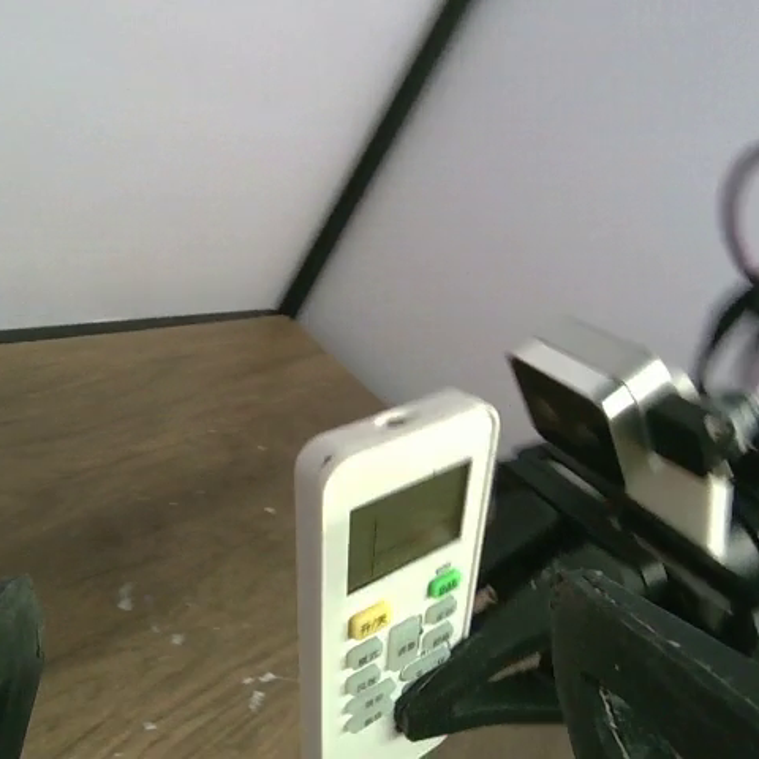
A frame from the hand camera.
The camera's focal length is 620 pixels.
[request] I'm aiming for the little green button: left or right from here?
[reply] right
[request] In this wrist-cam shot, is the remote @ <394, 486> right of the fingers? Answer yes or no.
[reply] Yes.
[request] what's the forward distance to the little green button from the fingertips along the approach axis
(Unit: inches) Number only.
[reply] 2.3
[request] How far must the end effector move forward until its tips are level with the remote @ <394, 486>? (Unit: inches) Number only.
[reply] 1.9
